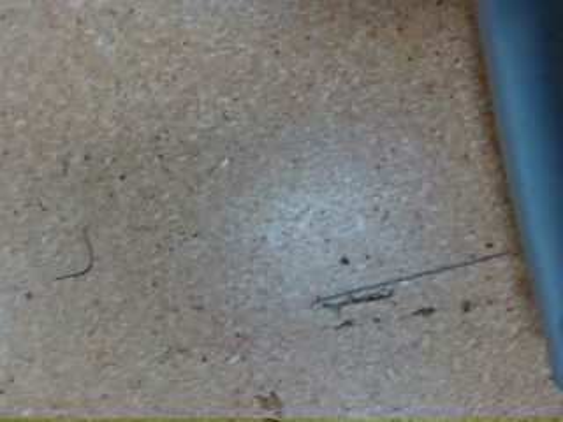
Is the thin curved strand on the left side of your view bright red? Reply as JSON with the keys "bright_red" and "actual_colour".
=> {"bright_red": false, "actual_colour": "dark grey or black"}
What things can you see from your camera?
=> I can see a speckled surface with a curved dark strand, a straight dark line, some dark marks, a tiny green speck, and part of a smooth object at the right edge.
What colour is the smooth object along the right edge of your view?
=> It is a greyish blue.
I'd like the distance from the camera to the surface at [71, 113]. In centimetres, please.
=> 16.6 cm
What's the depth of the speckled tabletop at [247, 211] in this frame in centimetres?
=> 16.8 cm
Please estimate how far the surface at [382, 396] lies from the speckled tabletop at [247, 211]. In centimetres, please.
=> 7.4 cm
